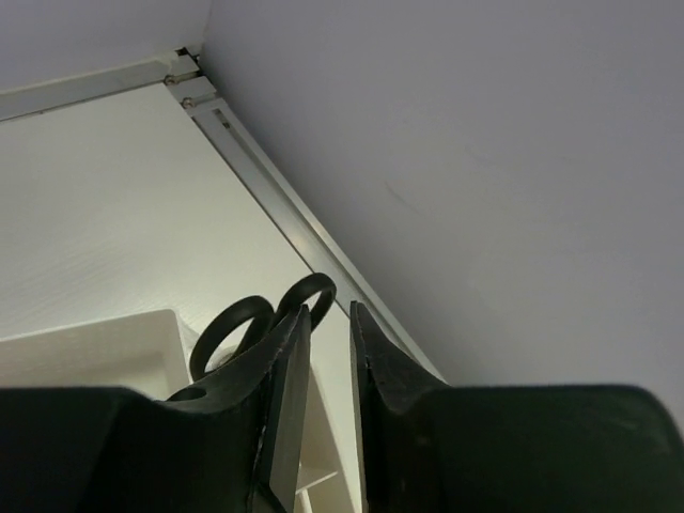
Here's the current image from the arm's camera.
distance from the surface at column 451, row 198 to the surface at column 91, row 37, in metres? About 0.335 metres apart.
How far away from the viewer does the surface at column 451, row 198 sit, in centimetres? Somewhere near 32.5 centimetres.
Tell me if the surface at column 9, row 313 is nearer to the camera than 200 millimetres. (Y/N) N
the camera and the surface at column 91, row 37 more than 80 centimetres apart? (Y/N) N
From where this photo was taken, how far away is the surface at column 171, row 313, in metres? Around 0.216 metres.
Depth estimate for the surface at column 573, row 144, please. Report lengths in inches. 9.8 inches, roughly.
